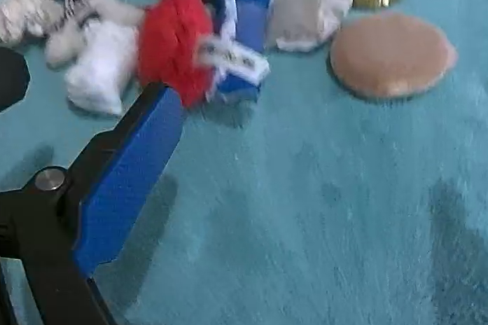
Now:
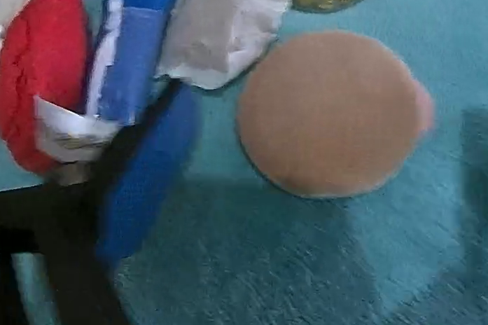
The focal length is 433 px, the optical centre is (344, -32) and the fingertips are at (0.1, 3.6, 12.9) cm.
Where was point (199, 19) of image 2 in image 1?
[292, 10]
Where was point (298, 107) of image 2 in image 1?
[372, 47]
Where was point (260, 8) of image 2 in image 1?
[334, 3]
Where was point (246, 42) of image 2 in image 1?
[327, 22]
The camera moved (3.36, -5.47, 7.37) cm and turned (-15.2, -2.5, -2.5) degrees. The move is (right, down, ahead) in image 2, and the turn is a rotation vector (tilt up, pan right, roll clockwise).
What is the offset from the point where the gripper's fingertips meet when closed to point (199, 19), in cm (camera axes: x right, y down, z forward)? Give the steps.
Same point in image 1: (292, 10)
Lens distortion: small
Without the rotation = (292, 10) rotated by (15.2, 2.5, 2.5) degrees = (311, -108)
Disparity in y = -108 - 19 = -127 px
Pixels from centre = -108 - (-32) = -76 px
Depth = (focal length * move down - pixels from centre * move ahead) / disparity = (433 * (-5.47) - (-76) * 7.37) / (-127) = (-2368.51 - (-560.12)) / (-127) = -1808.39 / (-127) = 14.2 cm
Right of the camera ~ -5.0 cm
Down from the camera ~ 1.7 cm
Offset = (right, down, depth) - fingertips = (-5.0, 1.7, 14.2) - (0.1, 3.6, 12.9) = (-5.1, -1.9, 1.3) cm
Between the fingers? no
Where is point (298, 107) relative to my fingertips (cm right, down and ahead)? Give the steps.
Same point in image 1: (372, 47)
Lens distortion: small
Without the rotation = (372, 47) rotated by (15.2, 2.5, 2.5) degrees = (390, -67)
Disparity in y = -67 - 107 = -174 px
Pixels from centre = -67 - (-32) = -35 px
Depth = (focal length * move down - pixels from centre * move ahead) / disparity = (433 * (-5.47) - (-35) * 7.37) / (-174) = (-2368.51 - (-257.95)) / (-174) = -2110.56 / (-174) = 12.1 cm
Right of the camera = (x - centre x) * depth / focal length = (298 - 344) * 12.1 / 433 = -1.3 cm
Down from the camera = (y - centre y) * depth / focal length = (107 - (-32)) * 12.1 / 433 = 3.9 cm
Offset = (right, down, depth) - fingertips = (-1.3, 3.9, 12.1) - (0.1, 3.6, 12.9) = (-1.4, 0.3, -0.8) cm
Between the fingers? yes
